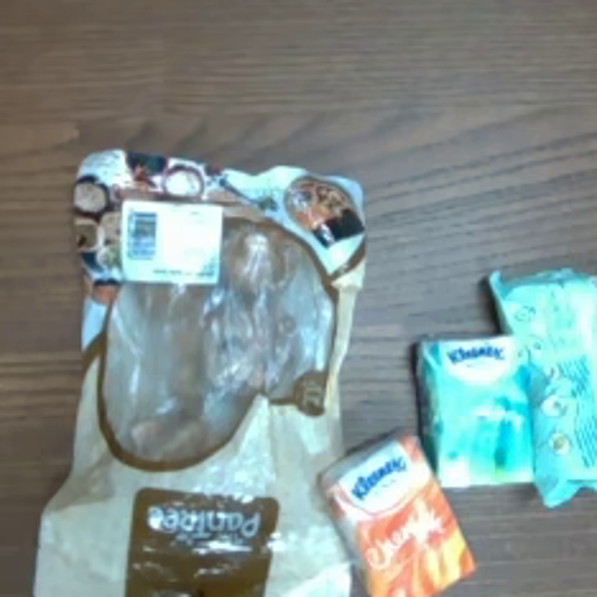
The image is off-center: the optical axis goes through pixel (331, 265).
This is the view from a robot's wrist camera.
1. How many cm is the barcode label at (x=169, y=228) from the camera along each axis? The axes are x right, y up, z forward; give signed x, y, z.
-8.0, 1.8, 41.0
